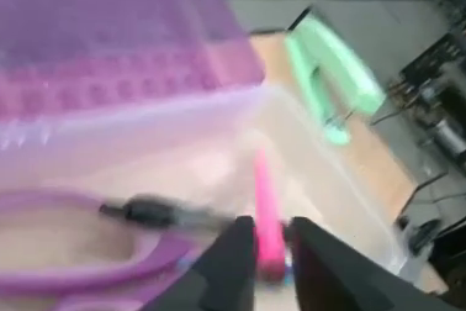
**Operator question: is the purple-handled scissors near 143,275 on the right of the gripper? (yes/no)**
no

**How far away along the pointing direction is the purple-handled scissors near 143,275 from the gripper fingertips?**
The purple-handled scissors near 143,275 is 3.0 centimetres ahead.

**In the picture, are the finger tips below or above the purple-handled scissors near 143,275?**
In the picture, the finger tips are above the purple-handled scissors near 143,275.

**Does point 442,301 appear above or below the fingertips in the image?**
In the image, point 442,301 is below the fingertips.

